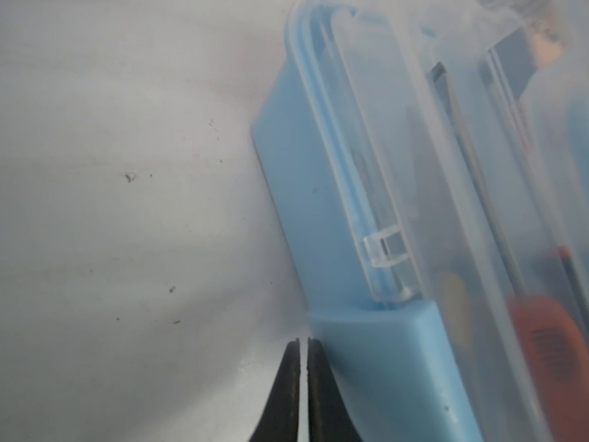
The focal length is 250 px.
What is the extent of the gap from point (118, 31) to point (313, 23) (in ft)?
0.35

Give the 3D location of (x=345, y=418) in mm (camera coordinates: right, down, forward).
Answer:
(13, 45, 61)

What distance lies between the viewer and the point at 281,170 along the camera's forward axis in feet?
0.41

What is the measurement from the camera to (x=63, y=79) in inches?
4.40

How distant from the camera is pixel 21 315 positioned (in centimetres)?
9.5

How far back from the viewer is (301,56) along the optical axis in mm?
82

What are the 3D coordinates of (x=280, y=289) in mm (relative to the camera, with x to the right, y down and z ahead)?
(-8, 36, 143)

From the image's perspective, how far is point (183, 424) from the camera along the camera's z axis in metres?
0.11

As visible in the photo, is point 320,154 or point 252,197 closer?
point 320,154

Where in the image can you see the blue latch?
[387,344]

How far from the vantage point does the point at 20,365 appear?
0.09 m

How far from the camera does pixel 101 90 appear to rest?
0.386 feet

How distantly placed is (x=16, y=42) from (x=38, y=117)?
0.03 metres

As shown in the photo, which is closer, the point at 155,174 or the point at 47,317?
the point at 47,317

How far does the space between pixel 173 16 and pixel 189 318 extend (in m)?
0.15

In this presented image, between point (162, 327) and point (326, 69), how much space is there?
0.395ft

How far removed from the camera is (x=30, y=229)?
0.10 meters

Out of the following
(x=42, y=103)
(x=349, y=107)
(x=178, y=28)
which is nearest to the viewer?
(x=349, y=107)
